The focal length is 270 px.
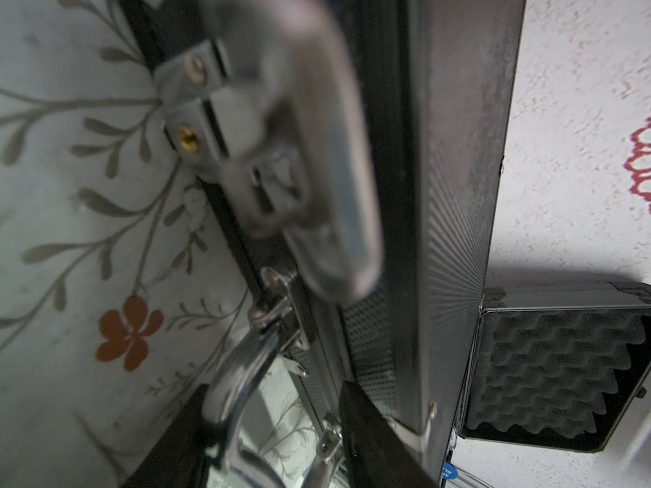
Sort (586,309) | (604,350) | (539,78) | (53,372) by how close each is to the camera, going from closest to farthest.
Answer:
(53,372), (539,78), (586,309), (604,350)

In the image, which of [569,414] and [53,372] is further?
[569,414]

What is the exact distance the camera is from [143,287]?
0.068m

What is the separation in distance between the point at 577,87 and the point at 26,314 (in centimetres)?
49.1

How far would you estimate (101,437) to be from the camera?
64 mm

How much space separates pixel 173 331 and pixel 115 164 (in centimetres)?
4.7

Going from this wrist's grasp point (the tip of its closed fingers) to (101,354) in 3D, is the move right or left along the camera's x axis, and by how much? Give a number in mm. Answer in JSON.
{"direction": "left", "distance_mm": 42}

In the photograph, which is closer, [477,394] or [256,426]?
[256,426]

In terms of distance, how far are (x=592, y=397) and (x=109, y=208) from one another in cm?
66.4

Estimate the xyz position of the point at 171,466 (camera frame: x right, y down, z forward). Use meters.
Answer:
(-0.038, 0.052, 0.063)

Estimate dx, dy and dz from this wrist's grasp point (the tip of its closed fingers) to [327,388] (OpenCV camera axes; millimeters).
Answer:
(15, 2, 11)

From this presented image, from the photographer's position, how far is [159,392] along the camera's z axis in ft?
0.248

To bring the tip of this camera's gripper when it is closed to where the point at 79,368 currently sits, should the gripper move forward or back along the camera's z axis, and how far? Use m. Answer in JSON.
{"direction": "back", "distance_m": 0.037}

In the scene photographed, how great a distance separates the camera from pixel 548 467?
2.113 feet

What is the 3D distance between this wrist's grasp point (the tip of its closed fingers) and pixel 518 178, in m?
0.450

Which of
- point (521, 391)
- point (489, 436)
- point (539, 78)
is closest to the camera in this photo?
point (539, 78)

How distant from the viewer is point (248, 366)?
74 millimetres

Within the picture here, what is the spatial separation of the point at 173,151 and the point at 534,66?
0.438 m

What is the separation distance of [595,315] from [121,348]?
0.533 meters

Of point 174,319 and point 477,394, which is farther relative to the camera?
point 477,394

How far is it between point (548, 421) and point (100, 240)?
695mm

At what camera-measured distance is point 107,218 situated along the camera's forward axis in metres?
0.058

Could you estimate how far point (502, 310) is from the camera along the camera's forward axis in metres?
0.416

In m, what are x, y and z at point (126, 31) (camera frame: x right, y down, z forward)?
(-0.046, -0.046, 0.057)

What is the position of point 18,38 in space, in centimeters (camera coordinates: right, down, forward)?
(-5.7, -3.6, 4.2)

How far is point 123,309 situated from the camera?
0.211 feet

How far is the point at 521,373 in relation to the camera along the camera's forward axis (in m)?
0.481
